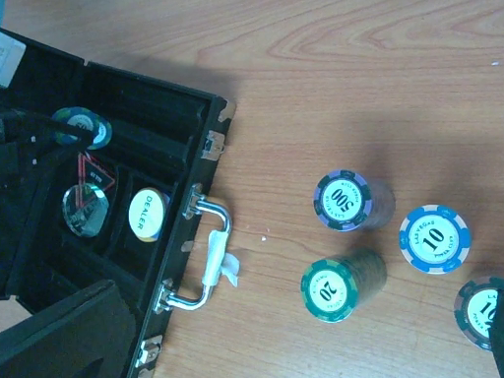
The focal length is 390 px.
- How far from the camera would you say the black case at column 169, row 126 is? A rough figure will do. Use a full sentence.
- The depth at the black case at column 169, row 126 is 16 in.
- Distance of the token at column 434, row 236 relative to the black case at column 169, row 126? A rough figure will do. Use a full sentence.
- The black case at column 169, row 126 and the token at column 434, row 236 are 12 in apart.
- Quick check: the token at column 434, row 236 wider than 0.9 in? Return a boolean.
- true
